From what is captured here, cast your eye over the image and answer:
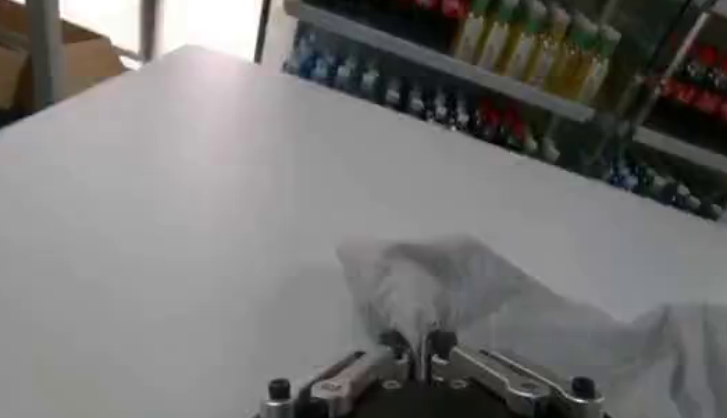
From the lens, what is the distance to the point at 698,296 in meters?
0.407

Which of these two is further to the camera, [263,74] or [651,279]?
[263,74]

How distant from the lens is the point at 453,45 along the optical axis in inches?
49.37

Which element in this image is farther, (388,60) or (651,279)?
(388,60)

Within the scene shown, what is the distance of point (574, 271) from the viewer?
15.01 inches

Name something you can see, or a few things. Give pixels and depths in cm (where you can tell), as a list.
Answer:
- white tabletop (139, 231): 27.7 cm
- grey shirt (527, 320)

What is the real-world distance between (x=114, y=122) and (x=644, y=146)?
1.578 metres

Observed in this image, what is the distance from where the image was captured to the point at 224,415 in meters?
0.197

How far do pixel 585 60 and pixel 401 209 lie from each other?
3.543ft

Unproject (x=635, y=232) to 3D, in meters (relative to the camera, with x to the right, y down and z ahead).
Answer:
(0.300, 0.026, 0.486)

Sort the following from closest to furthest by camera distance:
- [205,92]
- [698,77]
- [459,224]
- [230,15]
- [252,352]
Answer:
[252,352]
[459,224]
[205,92]
[698,77]
[230,15]

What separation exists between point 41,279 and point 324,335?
14.1cm

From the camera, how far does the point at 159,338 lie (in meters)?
0.220

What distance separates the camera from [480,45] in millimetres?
1229

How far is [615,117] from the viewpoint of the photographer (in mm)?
1173

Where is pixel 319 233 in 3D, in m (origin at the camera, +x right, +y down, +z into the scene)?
(-0.031, 0.018, 0.324)

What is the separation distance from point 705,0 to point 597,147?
15.62 inches

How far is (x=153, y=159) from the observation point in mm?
343
